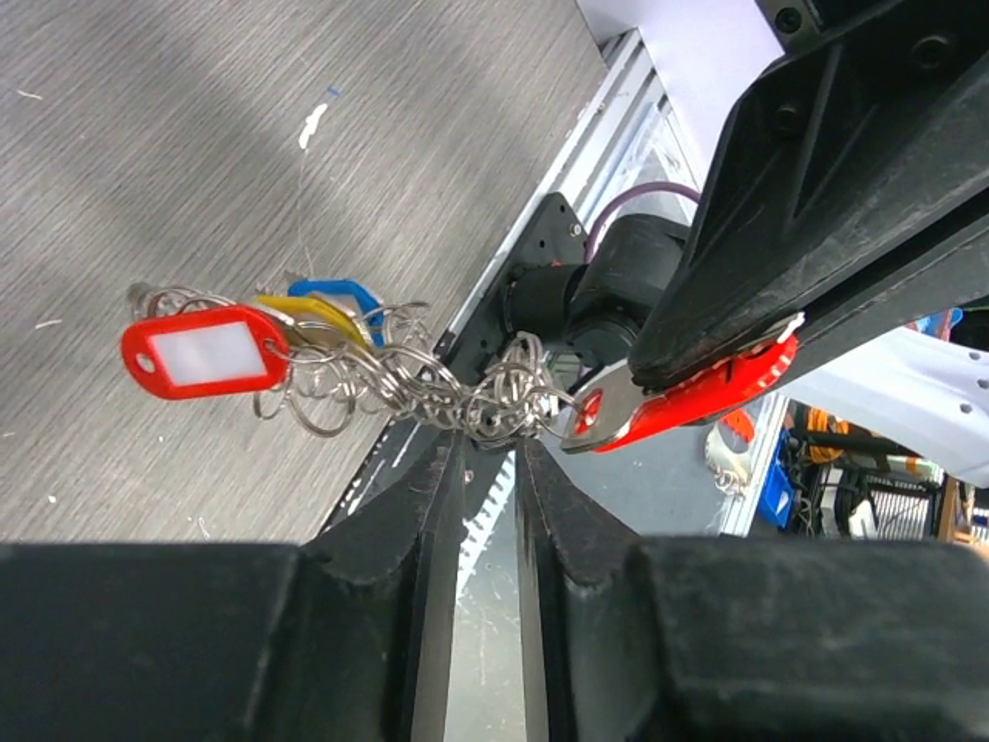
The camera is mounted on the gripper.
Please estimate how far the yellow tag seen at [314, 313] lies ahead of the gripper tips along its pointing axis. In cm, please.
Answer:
2.9 centimetres
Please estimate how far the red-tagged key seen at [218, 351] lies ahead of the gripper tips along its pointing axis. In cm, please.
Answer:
2.1 centimetres
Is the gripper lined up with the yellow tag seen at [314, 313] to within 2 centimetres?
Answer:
no
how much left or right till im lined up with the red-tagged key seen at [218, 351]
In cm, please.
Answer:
left: 6.9 centimetres
